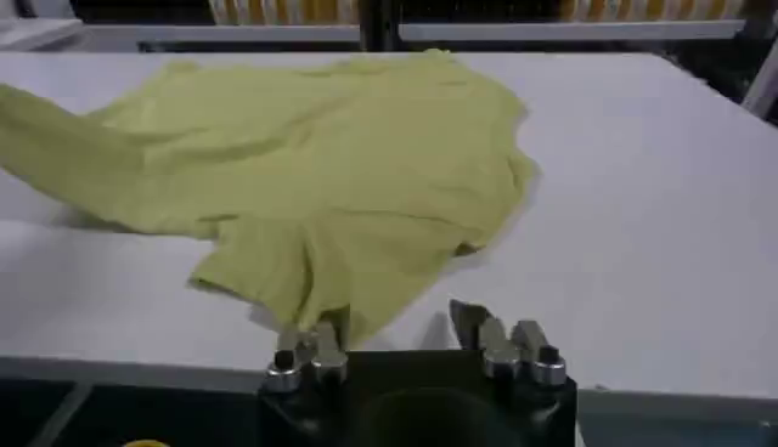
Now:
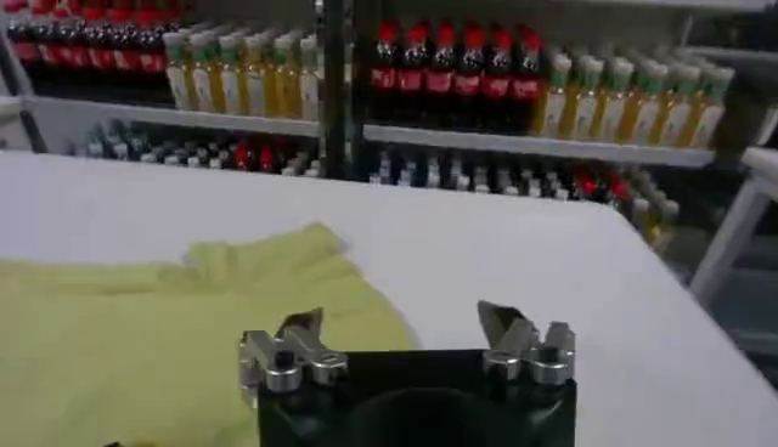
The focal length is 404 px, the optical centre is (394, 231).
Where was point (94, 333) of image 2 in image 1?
[267, 145]
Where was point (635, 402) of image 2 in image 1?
[694, 157]
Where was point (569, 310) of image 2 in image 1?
[631, 116]
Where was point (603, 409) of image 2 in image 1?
[670, 162]
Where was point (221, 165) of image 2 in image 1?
hidden
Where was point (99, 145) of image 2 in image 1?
hidden
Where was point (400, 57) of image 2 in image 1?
out of view
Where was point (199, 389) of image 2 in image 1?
[367, 165]
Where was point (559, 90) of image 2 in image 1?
out of view
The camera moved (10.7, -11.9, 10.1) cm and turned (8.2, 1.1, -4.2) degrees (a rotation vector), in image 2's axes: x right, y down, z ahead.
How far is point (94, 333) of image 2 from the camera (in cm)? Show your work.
In image 1: (267, 145)
Lens distortion: small
Without the rotation = (267, 145) rotated by (-8.2, -1.1, 4.2) degrees = (266, 195)
Disparity in x = 266 − 94 = 172 px
Pixels from centre = 266 − 394 = -128 px
Depth = (focal length × move right − pixels from centre × move ahead) ÷ disparity = (404 × 10.7 − (-128) × 10.1) ÷ 172 = (4322.8 − (-1292.8)) ÷ 172 = 5615.6 ÷ 172 = 32.6 cm
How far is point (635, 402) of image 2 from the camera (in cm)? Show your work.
In image 1: (694, 157)
Lens distortion: small
Without the rotation = (694, 157) rotated by (-8.2, -1.1, 4.2) degrees = (681, 237)
Disparity in y = 237 − 402 = -165 px
Pixels from centre = 237 − 231 = 6 px
Depth = (focal length × move down − pixels from centre × move ahead) ÷ disparity = (404 × (-11.9) − 6 × 10.1) ÷ (-165) = (-4807.6 − 60.6) ÷ (-165) = -4868.2 ÷ (-165) = 29.5 cm
